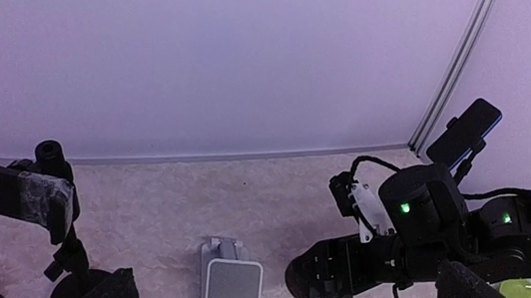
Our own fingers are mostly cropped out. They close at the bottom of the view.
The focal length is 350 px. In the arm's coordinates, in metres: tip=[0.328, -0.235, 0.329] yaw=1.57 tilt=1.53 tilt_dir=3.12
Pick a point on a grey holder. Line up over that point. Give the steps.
Grey holder: pixel (233, 278)
Spot straight below the gripper: below the image
Offset right in the image: about 0.018 m
Offset up in the image: about 0.181 m
Image right, in the arm's axes = (cos(yaw), sin(yaw)) = (cos(1.57), sin(1.57)) = (0.001, 1.000)
Image up, in the arm's axes = (-sin(yaw), cos(yaw)) = (-1.000, 0.001)
Move = offset right * image right + offset up * image up = 0.018 * (0.001, 1.000) + 0.181 * (-1.000, 0.001) = (-0.181, 0.018) m
Goal = tip + move = (0.328, -0.235) + (-0.181, 0.018) = (0.147, -0.217) m
Distance to move = sqrt((-0.181)^2 + 0.018^2) = 0.182 m
Lined up to begin with (within 0.02 m)? 0.182 >= 0.02, so no
